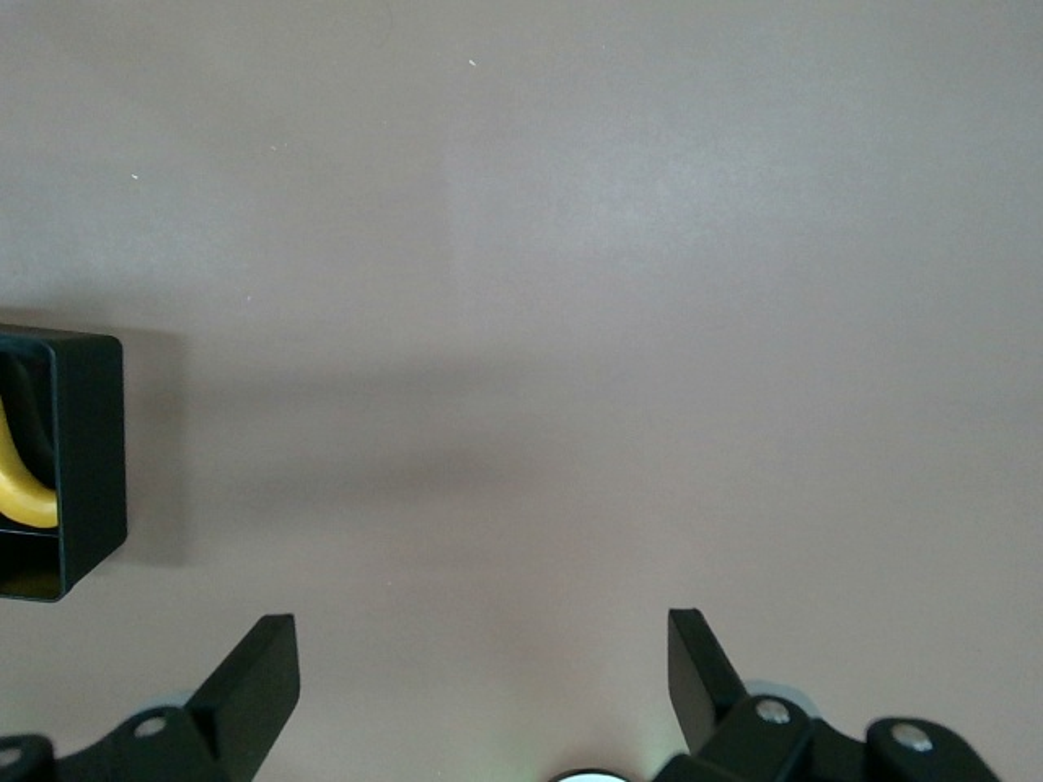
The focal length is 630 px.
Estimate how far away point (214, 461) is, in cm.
64.7
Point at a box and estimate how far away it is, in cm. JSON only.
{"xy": [90, 473], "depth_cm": 58.0}
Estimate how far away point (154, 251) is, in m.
0.606
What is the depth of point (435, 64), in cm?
56.4
